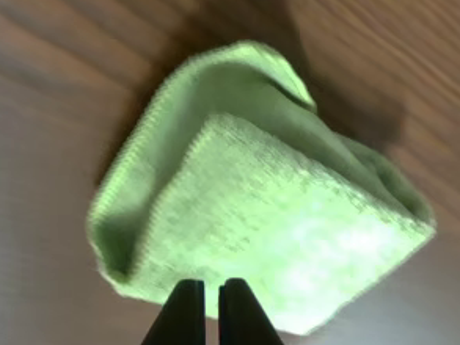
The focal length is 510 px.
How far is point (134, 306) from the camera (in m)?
0.269
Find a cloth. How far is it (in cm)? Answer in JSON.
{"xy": [247, 196], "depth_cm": 20.8}
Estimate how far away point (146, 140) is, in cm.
20.7
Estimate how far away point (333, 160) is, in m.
0.222
